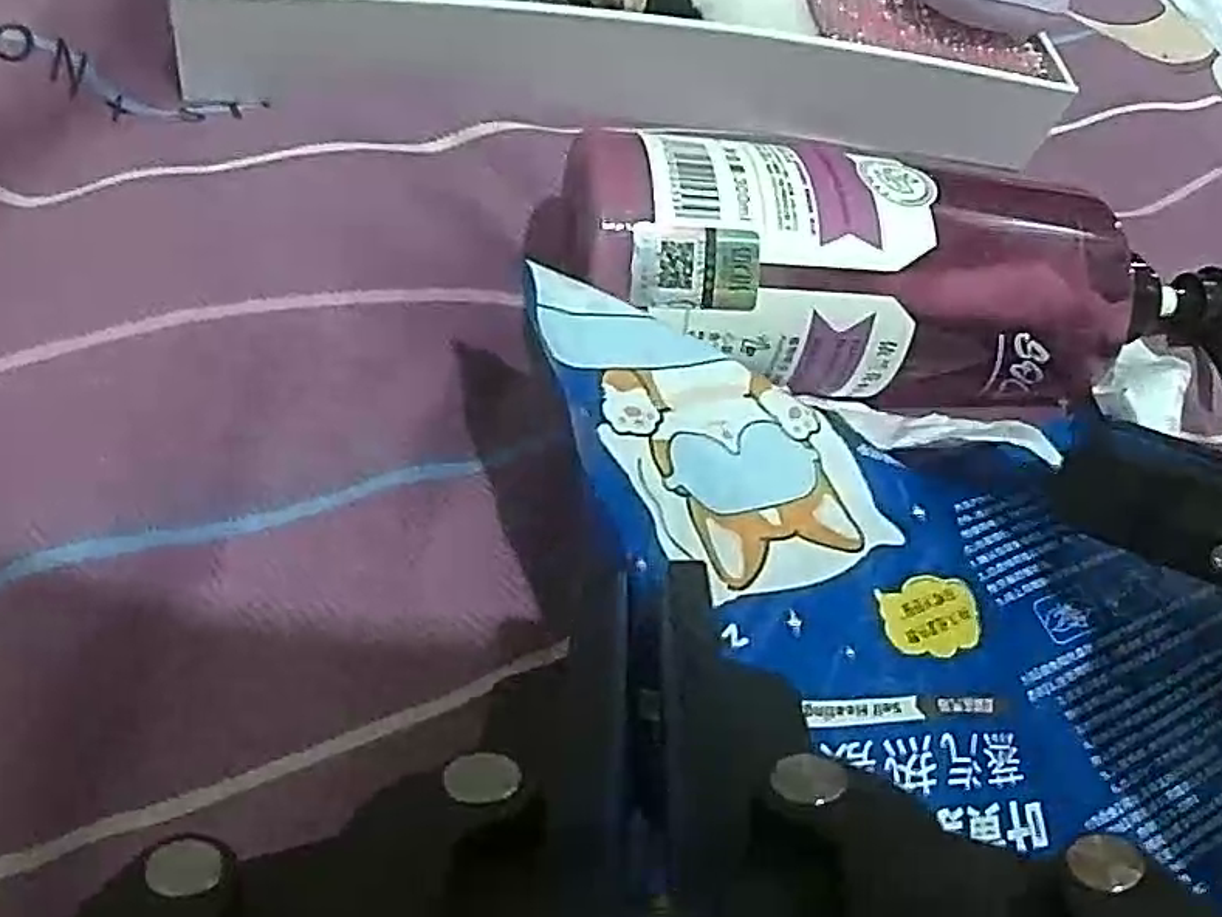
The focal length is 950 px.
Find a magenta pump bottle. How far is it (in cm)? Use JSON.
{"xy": [843, 273], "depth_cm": 18.7}
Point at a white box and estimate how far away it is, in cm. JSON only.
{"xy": [567, 62], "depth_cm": 23.9}
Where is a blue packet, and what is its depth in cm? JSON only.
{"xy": [1049, 685], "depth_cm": 15.2}
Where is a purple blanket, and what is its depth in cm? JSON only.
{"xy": [61, 468], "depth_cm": 14.0}
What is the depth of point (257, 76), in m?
0.225
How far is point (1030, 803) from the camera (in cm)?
13.3
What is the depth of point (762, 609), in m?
0.147
